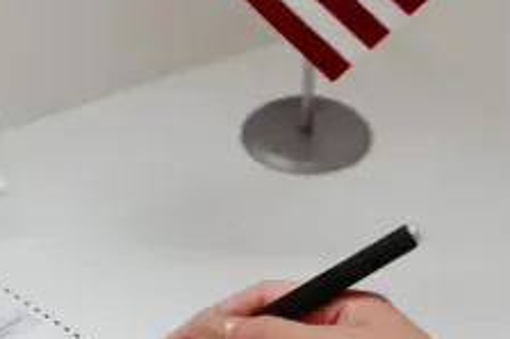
[request] Can you tell how far the metal flag stand near <306, 133> is from the camera, in feet? Digits only.
[reply] 5
[request] Depth estimate for the black pen near <290, 308>, please. I need it in feet. Digits only.
[reply] 4
[request] How far off is the point at <55, 310> from whoever took this picture, in feet? Digits only.
[reply] 5
[request] Find the depth of the point at <369, 153>. I need it in feet. Digits only.
[reply] 5
[request] So is the point at <467, 167> further from the camera than 10 feet, would you say?
[reply] Nope.
[request] The point at <176, 103>: less than 10 feet from camera?
[reply] Yep.
